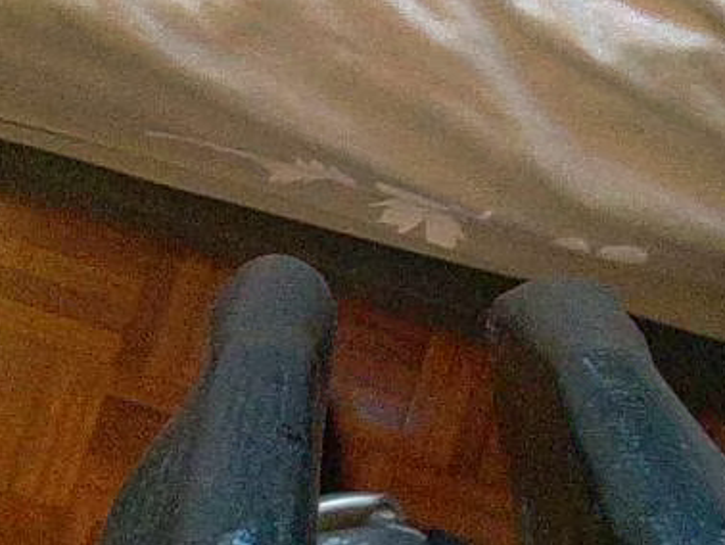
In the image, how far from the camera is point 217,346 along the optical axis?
79 millimetres

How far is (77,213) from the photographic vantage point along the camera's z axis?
68.6 centimetres

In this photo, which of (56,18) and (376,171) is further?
(376,171)

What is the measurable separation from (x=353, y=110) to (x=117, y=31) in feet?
0.30

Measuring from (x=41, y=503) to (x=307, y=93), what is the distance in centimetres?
53.3

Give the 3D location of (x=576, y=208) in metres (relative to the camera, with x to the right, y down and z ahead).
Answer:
(0.084, -0.026, 0.304)

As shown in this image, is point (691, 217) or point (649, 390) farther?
point (691, 217)

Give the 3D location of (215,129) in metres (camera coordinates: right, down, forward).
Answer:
(-0.062, -0.060, 0.322)

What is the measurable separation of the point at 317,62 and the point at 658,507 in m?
0.24

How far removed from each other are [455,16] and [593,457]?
229mm

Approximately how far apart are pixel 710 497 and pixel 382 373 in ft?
2.03

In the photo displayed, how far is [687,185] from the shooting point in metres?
0.29

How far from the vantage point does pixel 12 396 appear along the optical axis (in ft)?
2.20

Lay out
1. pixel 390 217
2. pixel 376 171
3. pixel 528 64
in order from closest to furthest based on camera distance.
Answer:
pixel 528 64 → pixel 376 171 → pixel 390 217

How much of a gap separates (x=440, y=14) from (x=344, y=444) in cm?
46.4

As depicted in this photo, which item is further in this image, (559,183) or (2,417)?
(2,417)

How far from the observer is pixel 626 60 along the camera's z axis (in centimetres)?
26.9

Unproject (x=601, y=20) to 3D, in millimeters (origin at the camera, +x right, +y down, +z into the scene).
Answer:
(83, -88, 267)

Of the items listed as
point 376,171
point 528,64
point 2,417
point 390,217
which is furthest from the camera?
point 2,417

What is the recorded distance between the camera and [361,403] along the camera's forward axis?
0.67 meters

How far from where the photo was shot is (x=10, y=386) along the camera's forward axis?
0.67 metres

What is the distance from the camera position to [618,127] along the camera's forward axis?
280 millimetres

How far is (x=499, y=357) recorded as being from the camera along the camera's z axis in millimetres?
104
